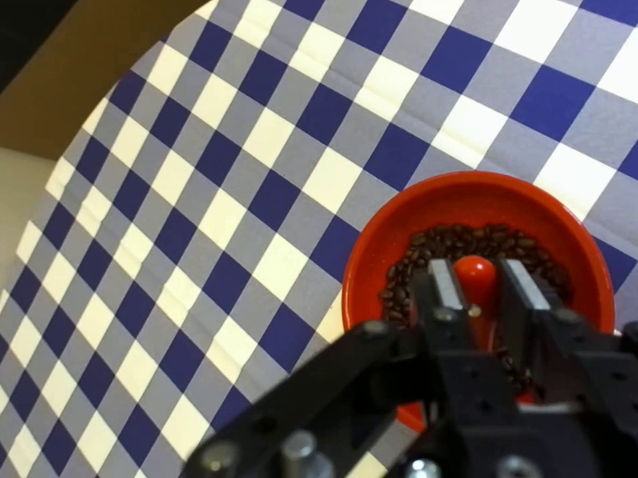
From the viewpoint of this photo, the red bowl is 324 millimetres away.
